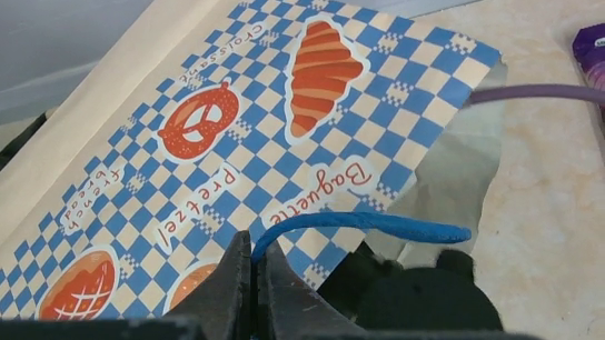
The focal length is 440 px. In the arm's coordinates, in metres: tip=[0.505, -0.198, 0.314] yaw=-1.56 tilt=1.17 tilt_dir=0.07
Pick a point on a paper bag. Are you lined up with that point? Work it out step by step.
Paper bag: pixel (331, 132)
Where the gripper would land if lowered vertically: (303, 294)
Error right in the picture ~ 0.029 m
Error up in the picture ~ 0.072 m
Picture right, in the arm's axes = (cos(yaw), sin(yaw)) = (cos(-1.56), sin(-1.56)) = (0.011, -1.000)
Picture up, in the arm's axes = (-sin(yaw), cos(yaw)) = (1.000, 0.011)
Move = error right * picture right + error up * picture up = 0.029 * (0.011, -1.000) + 0.072 * (1.000, 0.011) = (0.072, -0.028) m
Target = tip + move = (0.505, -0.198) + (0.072, -0.028) = (0.577, -0.226) m
Length of the move = sqrt(0.072**2 + (-0.028)**2) = 0.077 m
Lined up (within 0.02 m)? 0.077 >= 0.02, so no
